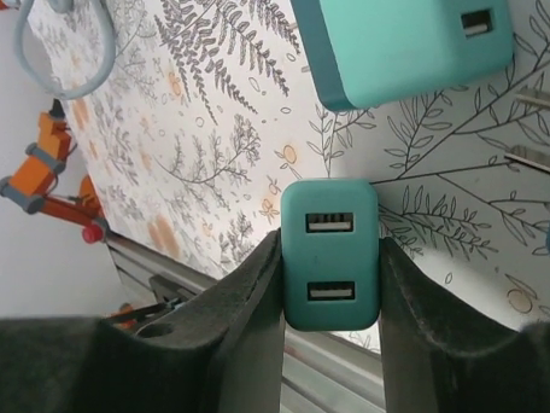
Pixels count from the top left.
end effector tip to the teal plug @ <331, 233> distance - 27 mm
